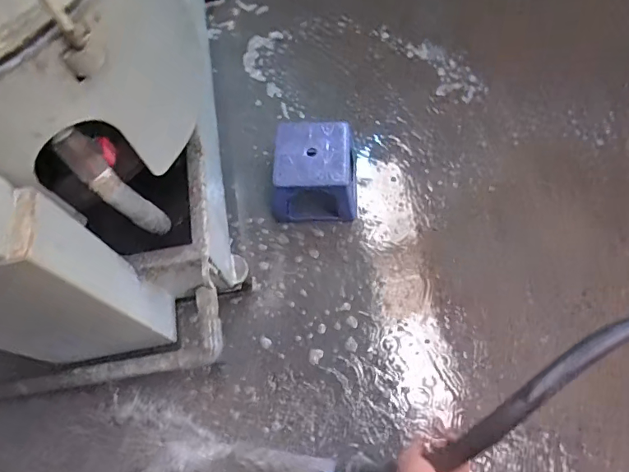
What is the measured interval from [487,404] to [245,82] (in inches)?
50.34

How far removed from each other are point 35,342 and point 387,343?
86.3cm

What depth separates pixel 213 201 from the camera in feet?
4.63

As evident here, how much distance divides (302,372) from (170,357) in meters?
0.35

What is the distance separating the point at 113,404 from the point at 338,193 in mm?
832

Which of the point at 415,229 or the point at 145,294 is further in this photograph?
the point at 415,229

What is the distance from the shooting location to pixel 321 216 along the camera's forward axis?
1.41 meters

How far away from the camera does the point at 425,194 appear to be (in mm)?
1468

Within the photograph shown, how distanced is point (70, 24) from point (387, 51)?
1.24 m

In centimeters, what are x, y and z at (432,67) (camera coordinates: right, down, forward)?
(42.1, -60.1, 164.7)

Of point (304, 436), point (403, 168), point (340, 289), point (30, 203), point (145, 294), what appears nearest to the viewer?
point (30, 203)

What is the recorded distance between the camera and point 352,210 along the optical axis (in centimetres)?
137.1

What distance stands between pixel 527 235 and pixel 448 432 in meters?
0.65

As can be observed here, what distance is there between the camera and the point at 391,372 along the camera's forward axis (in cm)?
127.0

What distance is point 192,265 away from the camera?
3.567 ft

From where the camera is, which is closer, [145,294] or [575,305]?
[145,294]

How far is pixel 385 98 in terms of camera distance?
62.19 inches

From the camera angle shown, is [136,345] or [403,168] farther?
[403,168]

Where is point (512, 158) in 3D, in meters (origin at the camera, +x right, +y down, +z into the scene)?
(0.629, -0.247, 1.471)

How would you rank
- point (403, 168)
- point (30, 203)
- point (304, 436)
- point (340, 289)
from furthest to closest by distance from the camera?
point (403, 168) > point (340, 289) > point (304, 436) > point (30, 203)

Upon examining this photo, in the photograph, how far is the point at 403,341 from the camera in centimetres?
129.0

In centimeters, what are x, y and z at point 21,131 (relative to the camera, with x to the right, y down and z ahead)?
(-42.6, -15.1, 67.5)

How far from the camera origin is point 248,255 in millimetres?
1410
